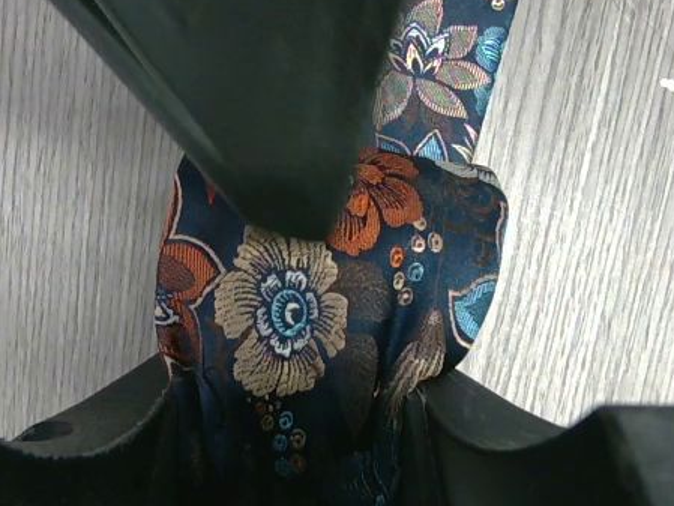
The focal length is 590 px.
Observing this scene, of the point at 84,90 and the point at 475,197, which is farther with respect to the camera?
the point at 84,90

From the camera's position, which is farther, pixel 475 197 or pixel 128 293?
pixel 128 293

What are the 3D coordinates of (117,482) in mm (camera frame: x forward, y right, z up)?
(57, -21, -22)

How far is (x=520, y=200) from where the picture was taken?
0.512 ft

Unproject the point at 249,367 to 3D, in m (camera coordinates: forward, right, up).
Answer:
(0.088, -0.013, -0.017)

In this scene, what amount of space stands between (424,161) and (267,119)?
3.9cm

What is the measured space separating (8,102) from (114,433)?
11.3 centimetres

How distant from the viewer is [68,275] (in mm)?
154

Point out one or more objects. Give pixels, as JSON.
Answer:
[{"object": "tie", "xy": [297, 317]}]

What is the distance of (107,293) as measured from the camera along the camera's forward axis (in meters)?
0.155

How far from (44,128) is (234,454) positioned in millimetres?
105

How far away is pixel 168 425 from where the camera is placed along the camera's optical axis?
0.082 metres

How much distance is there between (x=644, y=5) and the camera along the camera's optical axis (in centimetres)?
15.0

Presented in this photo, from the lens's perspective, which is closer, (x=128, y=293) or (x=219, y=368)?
(x=219, y=368)

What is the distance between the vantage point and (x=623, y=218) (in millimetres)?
158

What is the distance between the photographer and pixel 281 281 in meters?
0.087

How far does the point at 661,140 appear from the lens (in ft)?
0.510

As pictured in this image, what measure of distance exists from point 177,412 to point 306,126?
48 millimetres
